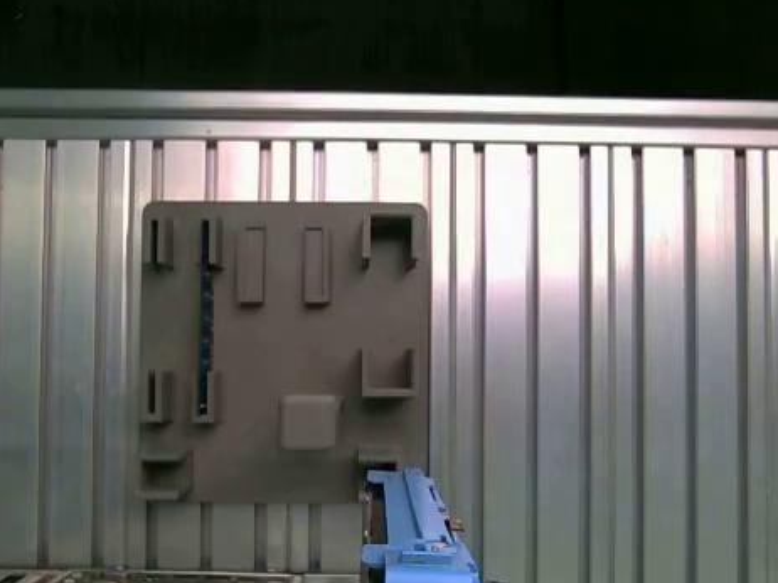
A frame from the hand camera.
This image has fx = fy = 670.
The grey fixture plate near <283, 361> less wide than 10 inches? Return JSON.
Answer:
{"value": true}
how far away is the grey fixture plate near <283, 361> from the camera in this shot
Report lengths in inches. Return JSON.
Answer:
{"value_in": 18.8}
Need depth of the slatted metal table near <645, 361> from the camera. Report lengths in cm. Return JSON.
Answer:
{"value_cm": 49.2}
